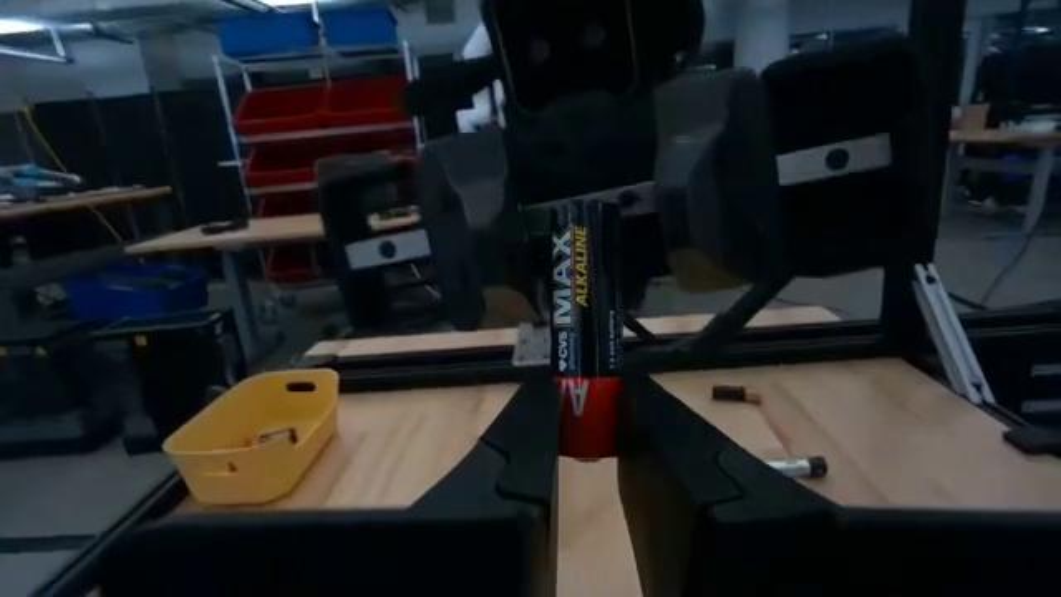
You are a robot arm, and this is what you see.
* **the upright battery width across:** 14 mm
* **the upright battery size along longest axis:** 49 mm
